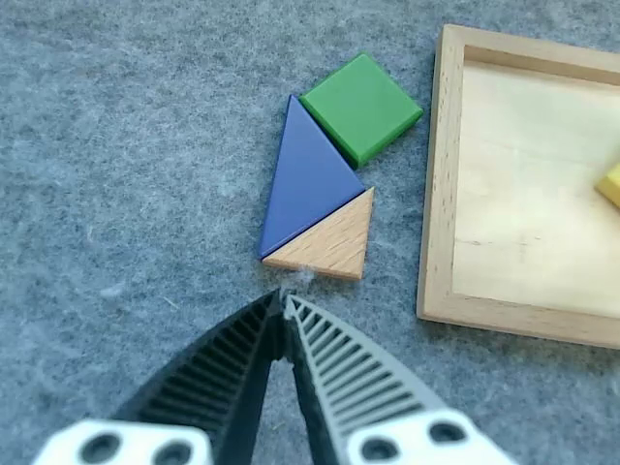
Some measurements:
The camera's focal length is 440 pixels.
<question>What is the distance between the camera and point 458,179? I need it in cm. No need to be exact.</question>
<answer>16 centimeters</answer>
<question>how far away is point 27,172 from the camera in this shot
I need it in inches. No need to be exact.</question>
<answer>6 inches</answer>
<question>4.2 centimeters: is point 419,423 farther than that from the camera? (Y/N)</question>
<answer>Y</answer>
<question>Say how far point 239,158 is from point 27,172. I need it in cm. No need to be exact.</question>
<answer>7 centimeters</answer>
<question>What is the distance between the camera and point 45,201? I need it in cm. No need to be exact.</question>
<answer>15 centimeters</answer>
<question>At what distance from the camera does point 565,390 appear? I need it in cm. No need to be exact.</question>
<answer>15 centimeters</answer>
